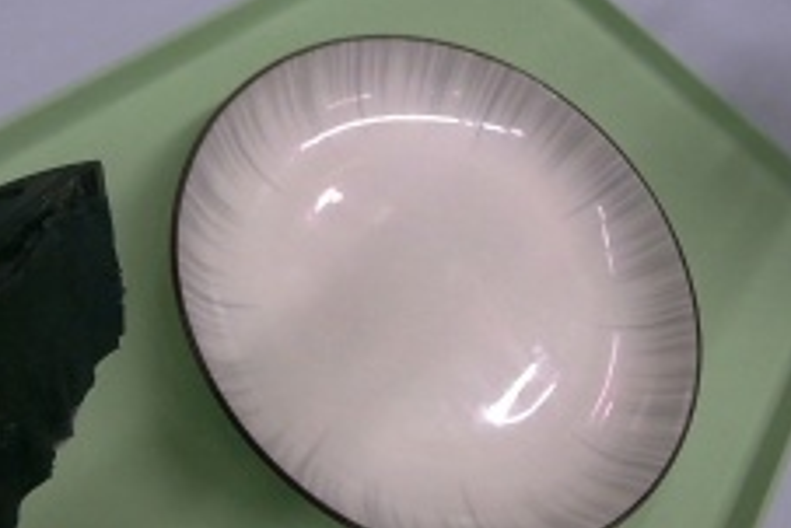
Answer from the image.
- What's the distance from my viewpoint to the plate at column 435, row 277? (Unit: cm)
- I'd say 27.1 centimetres.
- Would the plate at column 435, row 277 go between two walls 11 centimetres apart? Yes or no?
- No
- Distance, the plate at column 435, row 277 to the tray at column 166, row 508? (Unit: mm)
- That's roughly 113 millimetres.
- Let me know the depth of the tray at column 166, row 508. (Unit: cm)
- Maybe 20.6 centimetres.
